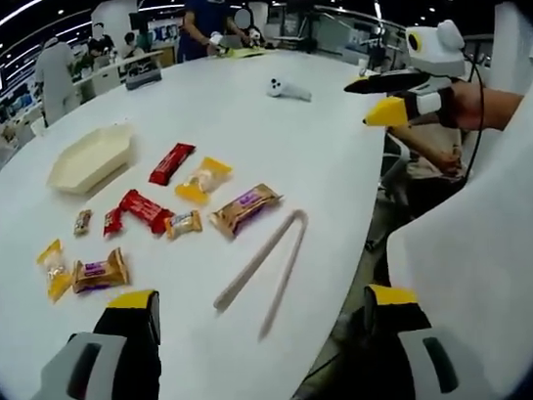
<question>Is the gripper opening of 0.09 m too narrow to fit around the yellow packet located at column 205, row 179?</question>
<answer>No</answer>
<question>how far and which way, in camera directions (left/right, up/down, forward/back), is the yellow packet located at column 205, row 179 from the white game controller located at column 279, row 88? (Unit: meters) Roughly is fine.</question>
<answer>0.13 m left, 0.28 m down, 0.26 m back</answer>
